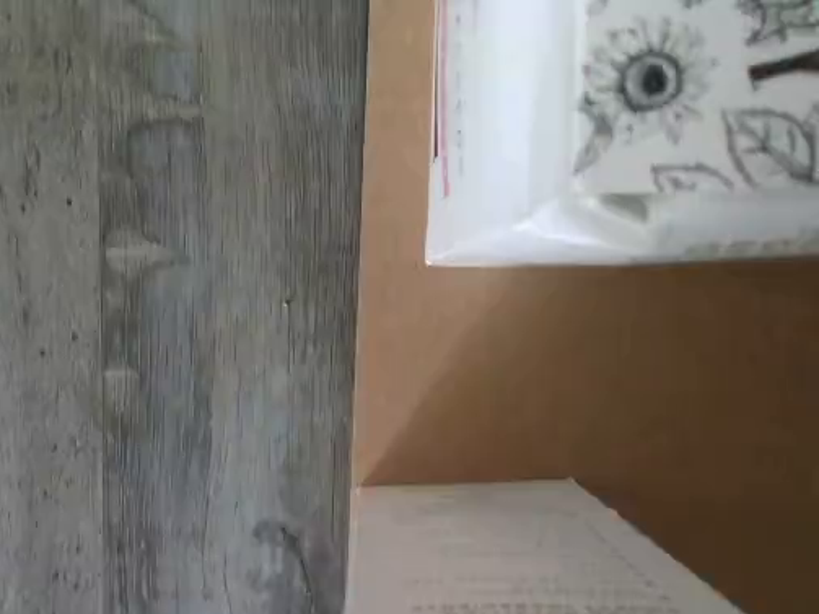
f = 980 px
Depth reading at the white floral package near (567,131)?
11.1 centimeters.
